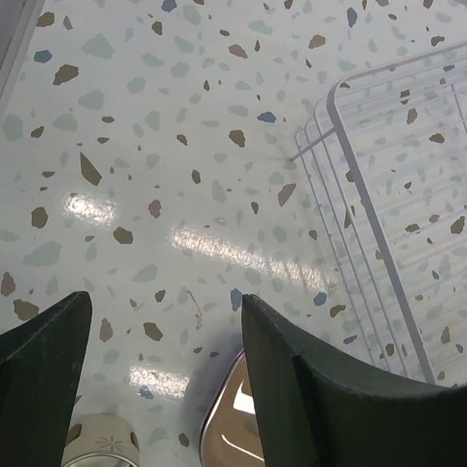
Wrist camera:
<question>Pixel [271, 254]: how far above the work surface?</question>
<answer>approximately 0.00 metres</answer>
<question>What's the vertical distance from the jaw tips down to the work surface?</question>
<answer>approximately 0.21 metres</answer>
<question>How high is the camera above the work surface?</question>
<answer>approximately 0.35 metres</answer>
